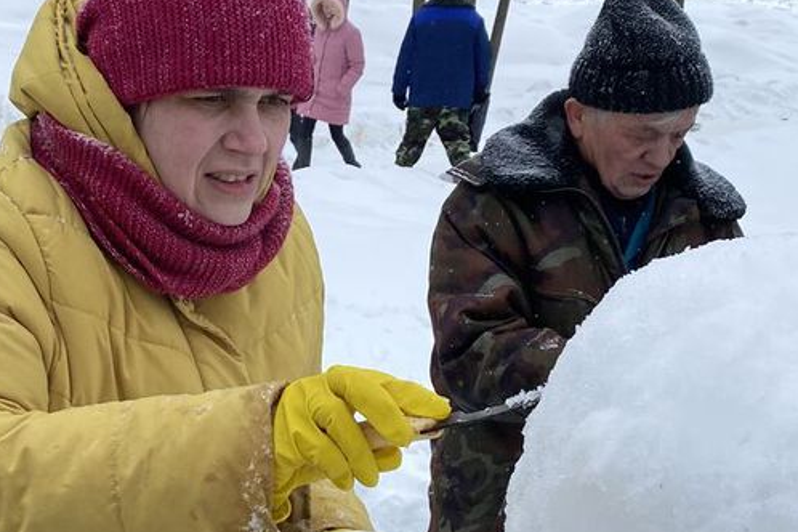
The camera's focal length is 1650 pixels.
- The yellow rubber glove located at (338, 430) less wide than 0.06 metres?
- nope
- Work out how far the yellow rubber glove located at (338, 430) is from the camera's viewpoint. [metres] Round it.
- 1.27 metres
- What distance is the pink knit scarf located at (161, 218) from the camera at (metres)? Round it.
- 1.54 metres
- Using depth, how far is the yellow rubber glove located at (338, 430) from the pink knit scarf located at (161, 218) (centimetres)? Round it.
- 37 centimetres
